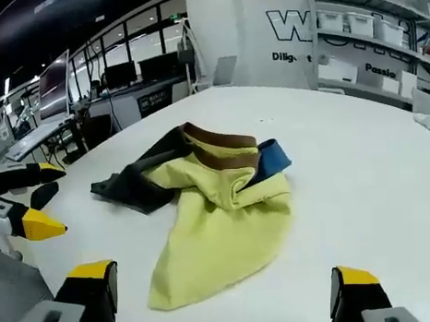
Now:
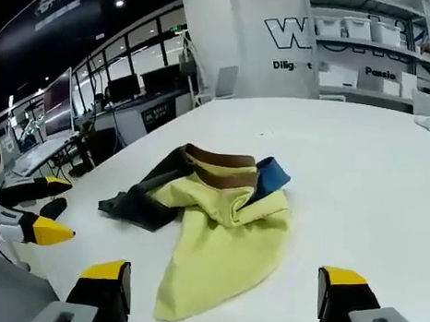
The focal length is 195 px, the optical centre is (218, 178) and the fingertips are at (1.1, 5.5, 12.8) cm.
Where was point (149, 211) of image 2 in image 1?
[143, 193]
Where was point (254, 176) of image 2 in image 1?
[255, 157]
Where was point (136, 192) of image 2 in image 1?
[130, 172]
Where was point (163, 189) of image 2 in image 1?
[159, 169]
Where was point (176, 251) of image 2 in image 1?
[172, 234]
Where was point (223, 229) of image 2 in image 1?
[222, 211]
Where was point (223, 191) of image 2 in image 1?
[223, 172]
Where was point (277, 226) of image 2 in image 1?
[279, 210]
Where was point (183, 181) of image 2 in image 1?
[180, 161]
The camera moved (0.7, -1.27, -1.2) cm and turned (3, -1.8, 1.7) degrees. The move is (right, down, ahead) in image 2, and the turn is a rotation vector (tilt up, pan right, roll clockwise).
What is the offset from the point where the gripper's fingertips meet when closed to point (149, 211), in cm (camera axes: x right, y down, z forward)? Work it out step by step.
Same point in image 1: (143, 193)
Lens distortion: small
Corrected for the turn = (143, 193) rotated by (-3, 1.8, -1.7) degrees = (150, 205)
Parallax in y = 205 - 211 = -6 px, too small to triangulate
Depth ~ 28.7 cm
Right of the camera ~ -10.9 cm
Down from the camera ~ 5.2 cm
From the fingertips = (right, down, depth) - fingertips = (-10.9, 5.2, 28.7) - (1.1, 5.5, 12.8) = (-12.0, -0.3, 15.9) cm
Between the fingers? no
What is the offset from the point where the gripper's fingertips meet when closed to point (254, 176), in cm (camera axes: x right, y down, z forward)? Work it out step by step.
Same point in image 1: (255, 157)
Lens distortion: small
Corrected for the turn = (255, 157) rotated by (-3, 1.8, -1.7) degrees = (261, 166)
Parallax in y = 166 - 176 = -10 px
Pixels from centre = 166 - 178 = -12 px
Depth = (focal length * move down - pixels from centre * move ahead) / parallax = (195 * (-1.27) - (-12) * (-1.2)) / (-10) = (-247.65 - 14.4) / (-10) = -262.05 / (-10) = 26.2 cm
Right of the camera = (x - centre x) * depth / focal length = (254 - 218) * 26.2 / 195 = 4.8 cm
Down from the camera = (y - centre y) * depth / focal length = (176 - 178) * 26.2 / 195 = -0.3 cm
From the fingertips = (right, down, depth) - fingertips = (4.8, -0.3, 26.2) - (1.1, 5.5, 12.8) = (3.7, -5.8, 13.4) cm
Between the fingers? no
